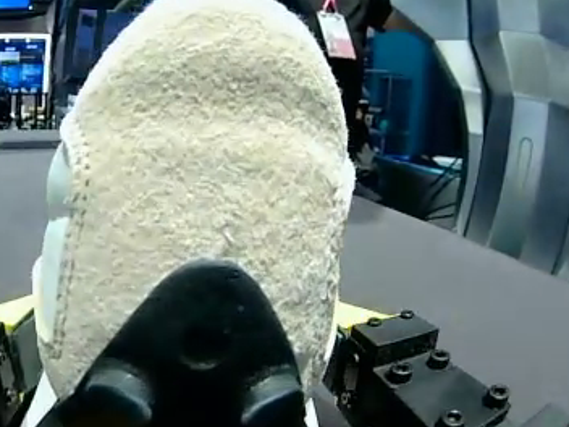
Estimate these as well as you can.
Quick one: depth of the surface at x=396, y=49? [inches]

81.8 inches

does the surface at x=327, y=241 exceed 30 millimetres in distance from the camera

yes

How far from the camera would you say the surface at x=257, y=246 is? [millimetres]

63 millimetres

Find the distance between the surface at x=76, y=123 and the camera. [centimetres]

5.7 centimetres

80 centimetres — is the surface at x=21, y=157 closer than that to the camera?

yes

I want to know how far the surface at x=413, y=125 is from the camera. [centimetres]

207.5 centimetres

